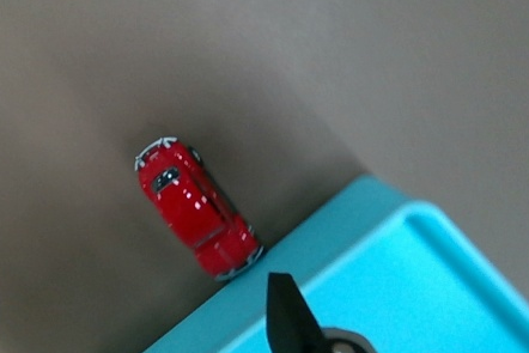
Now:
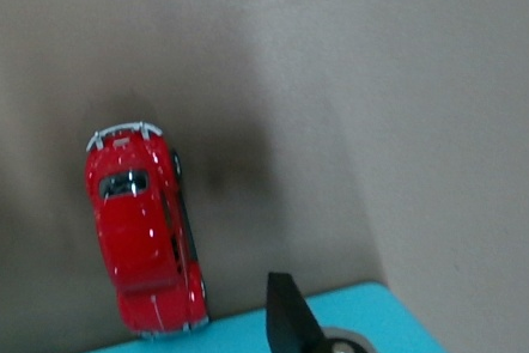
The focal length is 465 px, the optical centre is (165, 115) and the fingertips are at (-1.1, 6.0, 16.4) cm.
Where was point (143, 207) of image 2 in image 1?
[185, 190]
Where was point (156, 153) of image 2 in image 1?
[178, 153]
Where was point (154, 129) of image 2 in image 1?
[171, 139]
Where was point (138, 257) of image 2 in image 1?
[193, 222]
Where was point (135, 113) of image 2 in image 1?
[155, 134]
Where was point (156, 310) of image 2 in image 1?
[221, 253]
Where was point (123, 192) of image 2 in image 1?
[167, 185]
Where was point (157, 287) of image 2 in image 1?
[215, 237]
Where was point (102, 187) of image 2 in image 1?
[153, 189]
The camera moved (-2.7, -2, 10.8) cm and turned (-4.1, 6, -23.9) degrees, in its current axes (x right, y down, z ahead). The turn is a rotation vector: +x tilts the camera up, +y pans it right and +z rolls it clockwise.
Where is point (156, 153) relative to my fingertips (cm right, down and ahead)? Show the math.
Same point in image 1: (178, 153)
Lens distortion: small
Corrected for the turn = (178, 153) rotated by (4.1, -6, 23.9) degrees = (121, 113)
Disparity in y = 113 − 153 = -40 px
Pixels from centre = 113 − 115 = -2 px
Depth = (focal length × move down − pixels from centre × move ahead) / disparity = (465 × (-2) − (-2) × 10.8) / (-40) = (-930 − (-21.6)) / (-40) = -908.4 / (-40) = 22.7 cm
Right of the camera = (x − centre x) × depth / focal length = (156 − 165) × 22.7 / 465 = -0.4 cm
Down from the camera = (y − centre y) × depth / focal length = (153 − 115) × 22.7 / 465 = 1.9 cm
Offset = (right, down, depth) − fingertips = (-0.4, 1.9, 22.7) − (-1.1, 6.0, 16.4) = (0.7, -4.1, 6.3) cm
Would the fingertips close on that exact spot? no
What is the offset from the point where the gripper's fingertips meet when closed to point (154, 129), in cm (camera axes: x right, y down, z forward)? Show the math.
Same point in image 1: (171, 139)
Lens distortion: small
Corrected for the turn = (171, 139) rotated by (4.1, -6, 23.9) degrees = (120, 97)
Disparity in x = 120 − 154 = -34 px
Pixels from centre = 120 − 165 = -45 px
Depth = (focal length × move right − pixels from centre × move ahead) / disparity = (465 × (-2.7) − (-45) × 10.8) / (-34) = (-1255.5 − (-486)) / (-34) = -769.5 / (-34) = 22.6 cm
Right of the camera = (x − centre x) × depth / focal length = (154 − 165) × 22.6 / 465 = -0.5 cm
Down from the camera = (y − centre y) × depth / focal length = (129 − 115) × 22.6 / 465 = 0.7 cm
Offset = (right, down, depth) − fingertips = (-0.5, 0.7, 22.6) − (-1.1, 6.0, 16.4) = (0.6, -5.3, 6.2) cm
Would the fingertips close on that exact spot? no
